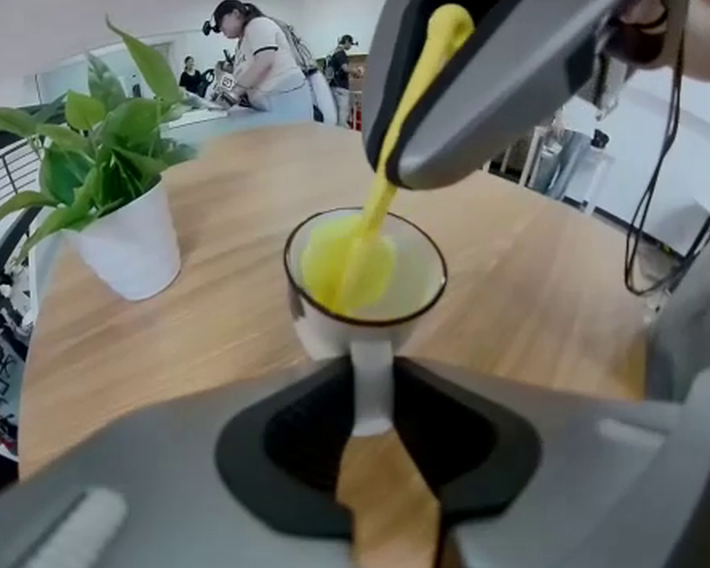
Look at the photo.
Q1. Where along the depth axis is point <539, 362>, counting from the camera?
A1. 17.7 centimetres

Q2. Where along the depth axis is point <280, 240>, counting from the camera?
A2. 28.4 centimetres

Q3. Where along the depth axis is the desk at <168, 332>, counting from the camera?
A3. 18.8 centimetres

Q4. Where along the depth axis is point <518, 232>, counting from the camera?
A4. 31.8 centimetres

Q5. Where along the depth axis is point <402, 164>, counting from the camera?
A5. 6.8 centimetres

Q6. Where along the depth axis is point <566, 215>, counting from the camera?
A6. 37.0 centimetres

